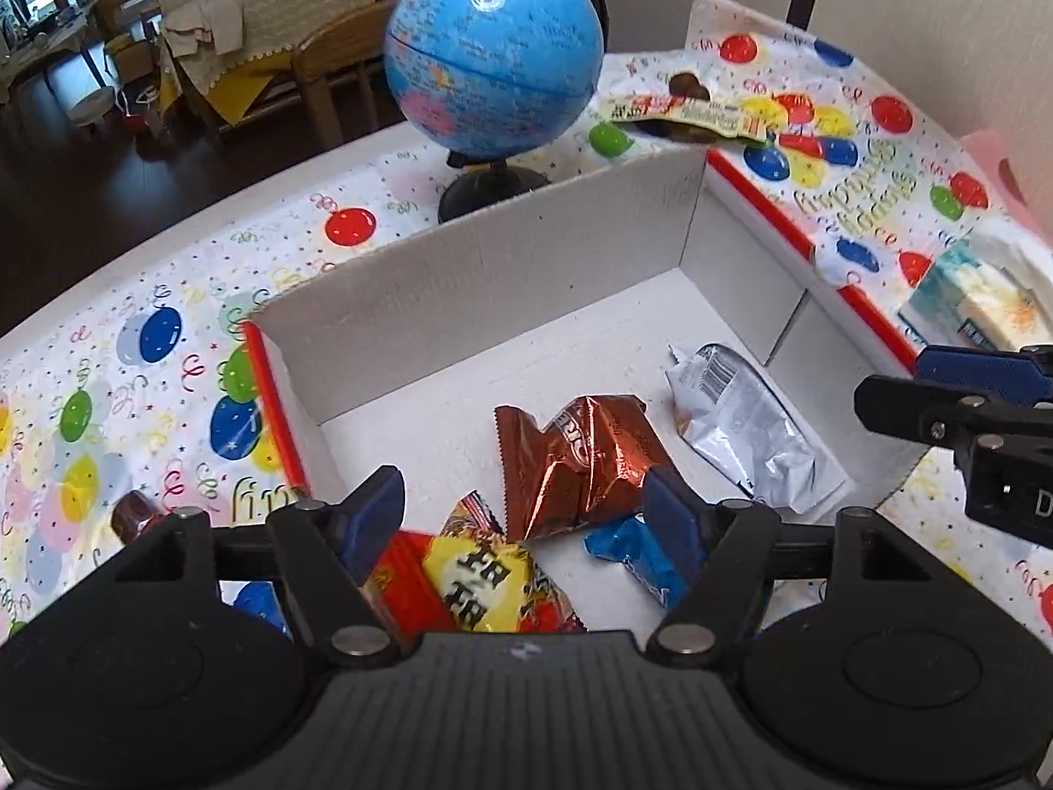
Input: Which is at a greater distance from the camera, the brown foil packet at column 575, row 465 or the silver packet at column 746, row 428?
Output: The silver packet, by depth.
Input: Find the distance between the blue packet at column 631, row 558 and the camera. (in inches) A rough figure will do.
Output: Depth: 10in.
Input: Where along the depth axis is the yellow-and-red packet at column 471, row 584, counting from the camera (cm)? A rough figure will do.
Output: Estimated at 21cm.
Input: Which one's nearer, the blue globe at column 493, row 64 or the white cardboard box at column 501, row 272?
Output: The blue globe is nearer the lens.
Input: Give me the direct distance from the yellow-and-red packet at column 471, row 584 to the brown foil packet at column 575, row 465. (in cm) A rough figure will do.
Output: Just about 8cm.
